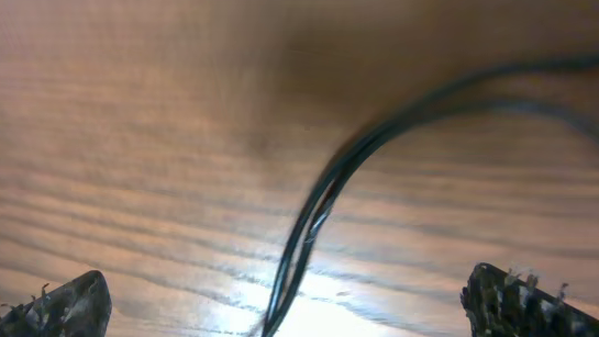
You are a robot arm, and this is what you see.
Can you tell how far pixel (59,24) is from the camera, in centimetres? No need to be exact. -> approximately 20 cm
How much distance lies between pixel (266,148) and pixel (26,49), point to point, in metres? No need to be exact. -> approximately 0.15 m
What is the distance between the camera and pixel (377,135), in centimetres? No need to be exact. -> approximately 17 cm
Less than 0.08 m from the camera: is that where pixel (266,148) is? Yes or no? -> no
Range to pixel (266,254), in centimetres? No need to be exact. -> approximately 18 cm
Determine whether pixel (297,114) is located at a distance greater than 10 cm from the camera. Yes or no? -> yes
